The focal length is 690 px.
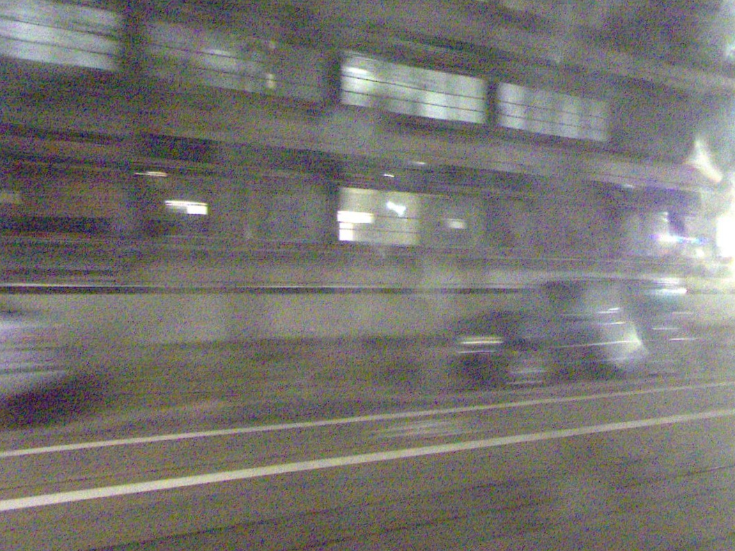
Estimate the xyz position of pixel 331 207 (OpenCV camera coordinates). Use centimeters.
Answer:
(-106, -213, 2259)

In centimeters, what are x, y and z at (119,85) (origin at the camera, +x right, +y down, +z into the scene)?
(-652, -493, 1989)

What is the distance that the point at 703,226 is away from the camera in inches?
1120

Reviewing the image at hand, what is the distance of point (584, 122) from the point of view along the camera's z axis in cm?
2559

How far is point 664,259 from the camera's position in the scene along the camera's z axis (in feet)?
90.7

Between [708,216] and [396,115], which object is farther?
[708,216]

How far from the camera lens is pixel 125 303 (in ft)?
39.6

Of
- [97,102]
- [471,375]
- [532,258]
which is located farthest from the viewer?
[532,258]

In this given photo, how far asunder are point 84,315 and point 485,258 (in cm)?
1530

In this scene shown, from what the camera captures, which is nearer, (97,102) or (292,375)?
(292,375)

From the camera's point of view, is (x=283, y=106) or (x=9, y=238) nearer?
(x=9, y=238)

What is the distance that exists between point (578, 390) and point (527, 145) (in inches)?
671

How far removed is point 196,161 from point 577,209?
1420 centimetres

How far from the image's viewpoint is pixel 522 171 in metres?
24.8

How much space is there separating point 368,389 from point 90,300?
5.49m

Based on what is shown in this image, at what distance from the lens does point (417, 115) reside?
72.1 ft

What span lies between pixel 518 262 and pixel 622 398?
16967 mm

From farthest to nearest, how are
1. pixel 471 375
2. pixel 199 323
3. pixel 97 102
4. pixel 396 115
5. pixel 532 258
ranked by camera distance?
pixel 532 258
pixel 396 115
pixel 97 102
pixel 199 323
pixel 471 375

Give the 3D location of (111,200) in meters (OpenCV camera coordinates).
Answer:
(-6.96, -2.03, 20.71)

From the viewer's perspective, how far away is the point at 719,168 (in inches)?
1129

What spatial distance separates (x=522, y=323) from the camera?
30.6 ft

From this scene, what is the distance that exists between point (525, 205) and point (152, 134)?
1272 centimetres

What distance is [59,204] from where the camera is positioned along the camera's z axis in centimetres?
2026
